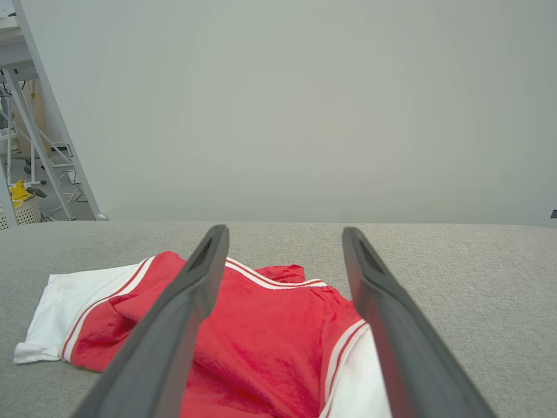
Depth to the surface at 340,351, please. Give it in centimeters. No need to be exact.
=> About 19 cm
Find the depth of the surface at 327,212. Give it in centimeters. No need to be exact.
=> About 68 cm
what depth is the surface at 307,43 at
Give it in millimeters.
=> About 525 mm
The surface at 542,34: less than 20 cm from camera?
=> No
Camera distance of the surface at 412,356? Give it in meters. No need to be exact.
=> About 0.06 m
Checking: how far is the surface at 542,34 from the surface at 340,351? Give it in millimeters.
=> About 608 mm
